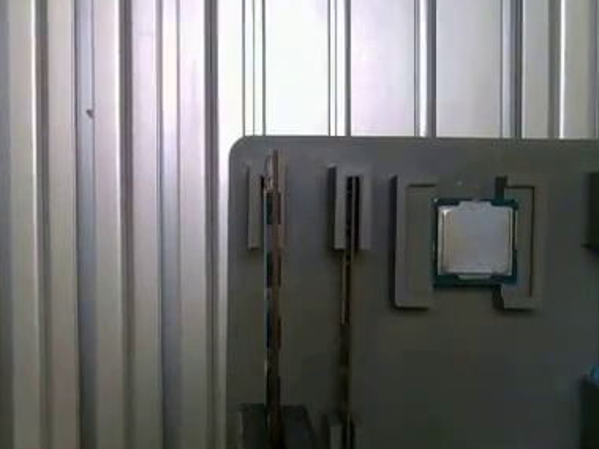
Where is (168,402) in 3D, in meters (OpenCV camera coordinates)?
(-0.061, 0.083, 0.286)

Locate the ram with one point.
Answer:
(272, 290)

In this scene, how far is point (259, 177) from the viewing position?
278 mm

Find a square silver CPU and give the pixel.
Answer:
(474, 239)

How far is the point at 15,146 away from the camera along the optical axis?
0.277 m

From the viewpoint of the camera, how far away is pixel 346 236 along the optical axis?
0.272 meters

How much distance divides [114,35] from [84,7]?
20 millimetres

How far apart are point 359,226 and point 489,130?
7.8cm

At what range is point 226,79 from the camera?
285 millimetres

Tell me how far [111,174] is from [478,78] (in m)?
0.173

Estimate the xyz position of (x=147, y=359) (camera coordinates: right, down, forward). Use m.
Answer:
(-0.071, 0.063, 0.284)

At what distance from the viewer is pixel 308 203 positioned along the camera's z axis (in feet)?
0.924

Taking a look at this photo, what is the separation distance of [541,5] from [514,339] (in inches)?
5.94

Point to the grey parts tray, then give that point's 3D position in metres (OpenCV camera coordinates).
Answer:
(432, 384), at (0.059, 0.072, 0.289)

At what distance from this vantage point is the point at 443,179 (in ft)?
0.937

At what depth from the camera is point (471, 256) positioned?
0.909 ft

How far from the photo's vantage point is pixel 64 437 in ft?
0.923
